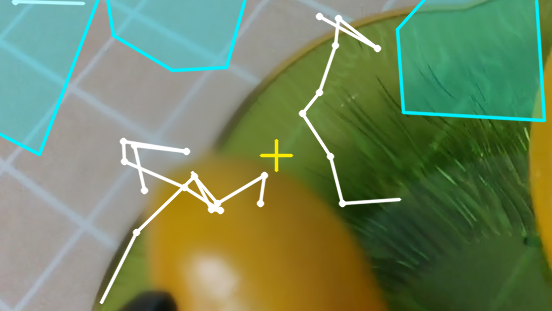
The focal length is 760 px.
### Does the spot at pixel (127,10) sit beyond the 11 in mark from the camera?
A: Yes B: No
A

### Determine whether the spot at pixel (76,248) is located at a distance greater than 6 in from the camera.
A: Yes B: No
A

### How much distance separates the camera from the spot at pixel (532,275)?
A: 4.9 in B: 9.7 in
B

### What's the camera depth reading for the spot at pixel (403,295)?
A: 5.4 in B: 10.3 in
B

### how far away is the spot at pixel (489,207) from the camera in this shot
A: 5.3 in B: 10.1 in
B

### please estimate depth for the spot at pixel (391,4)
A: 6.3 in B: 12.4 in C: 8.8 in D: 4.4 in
B

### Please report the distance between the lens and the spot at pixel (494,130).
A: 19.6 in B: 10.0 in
B

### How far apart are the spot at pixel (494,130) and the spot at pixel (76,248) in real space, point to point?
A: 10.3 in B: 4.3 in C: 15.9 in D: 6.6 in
D

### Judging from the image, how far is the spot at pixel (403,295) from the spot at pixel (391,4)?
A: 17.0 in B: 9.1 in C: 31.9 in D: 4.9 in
D

